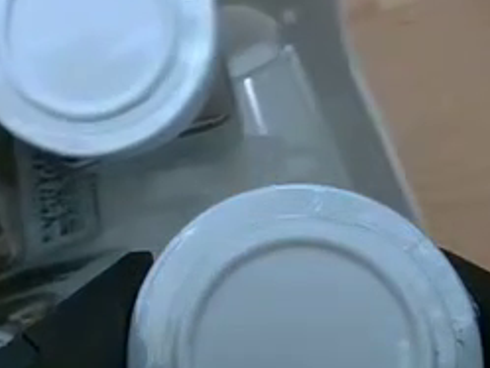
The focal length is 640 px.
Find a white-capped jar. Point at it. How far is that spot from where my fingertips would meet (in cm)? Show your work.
Where the fingertips would meet: pixel (276, 283), depth ≈ 11.0 cm
White-capped jar: pixel (302, 347), depth ≈ 7.6 cm
Forward = object depth − fingertip depth = 7.6 − 11.0 = -3.4 cm
Right of the fingertips ≈ 0.0 cm
Down from the fingertips ≈ 0.2 cm
Total distance = √(forward² + right² + down²) = √((-3.4)² + 0.0² + 0.2²) = 3.4 cm
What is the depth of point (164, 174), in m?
0.22
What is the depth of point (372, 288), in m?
0.08
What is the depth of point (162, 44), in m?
0.11
